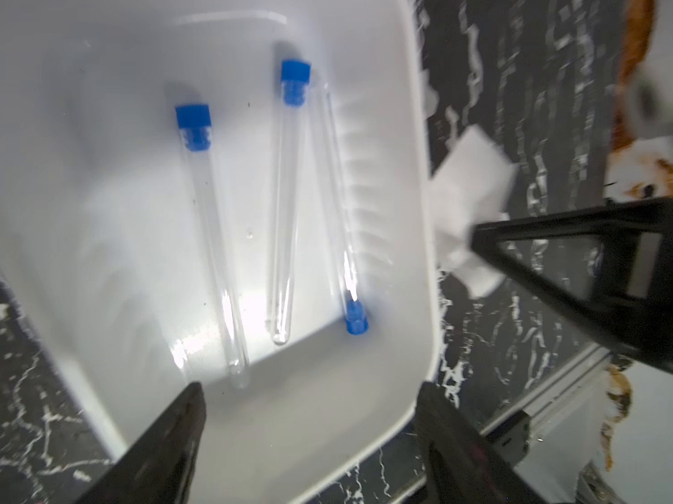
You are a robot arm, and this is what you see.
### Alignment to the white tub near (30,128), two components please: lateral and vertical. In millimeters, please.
left: 121 millimeters; up: 66 millimeters

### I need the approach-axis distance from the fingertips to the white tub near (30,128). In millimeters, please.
72 millimeters

